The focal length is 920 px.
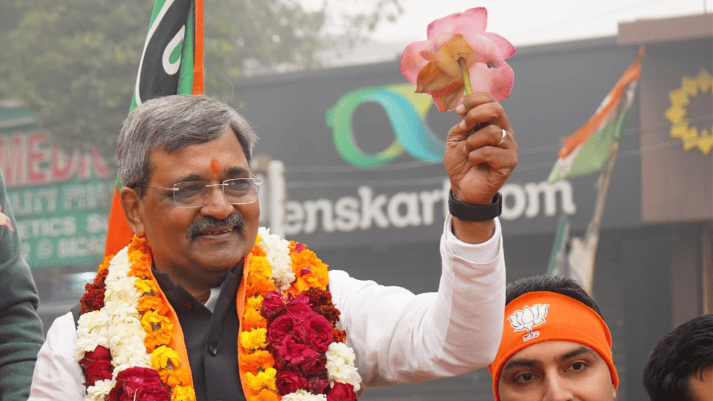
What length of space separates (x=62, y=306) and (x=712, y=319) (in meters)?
14.9

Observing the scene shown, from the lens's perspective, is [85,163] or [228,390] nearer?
[228,390]

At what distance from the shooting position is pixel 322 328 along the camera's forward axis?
2.44 m

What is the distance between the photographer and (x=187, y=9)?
3.44m

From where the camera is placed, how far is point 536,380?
110 inches

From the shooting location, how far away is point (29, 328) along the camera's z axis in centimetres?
310

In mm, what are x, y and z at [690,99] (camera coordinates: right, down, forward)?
(4347, -1316, 11945)

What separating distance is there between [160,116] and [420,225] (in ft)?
35.7

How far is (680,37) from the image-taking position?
1198 cm

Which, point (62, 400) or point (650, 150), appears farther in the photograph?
point (650, 150)

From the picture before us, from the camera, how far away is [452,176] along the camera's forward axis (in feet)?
6.80

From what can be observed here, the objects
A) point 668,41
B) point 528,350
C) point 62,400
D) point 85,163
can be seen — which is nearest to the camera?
point 62,400

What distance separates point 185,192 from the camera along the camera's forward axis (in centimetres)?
252

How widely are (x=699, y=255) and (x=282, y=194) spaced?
590cm

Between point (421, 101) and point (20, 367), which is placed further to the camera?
point (421, 101)

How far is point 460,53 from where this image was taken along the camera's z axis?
6.71 ft

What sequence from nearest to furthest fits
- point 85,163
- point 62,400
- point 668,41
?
point 62,400 → point 668,41 → point 85,163

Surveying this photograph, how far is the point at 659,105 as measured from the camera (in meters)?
12.2

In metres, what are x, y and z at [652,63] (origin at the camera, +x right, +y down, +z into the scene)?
(3.93, -1.82, 12.19)

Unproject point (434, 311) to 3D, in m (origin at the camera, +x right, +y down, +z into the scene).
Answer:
(0.19, 0.27, 2.19)

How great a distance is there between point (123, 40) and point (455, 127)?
1386cm

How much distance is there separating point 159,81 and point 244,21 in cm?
1427

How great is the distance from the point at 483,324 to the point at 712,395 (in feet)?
3.75
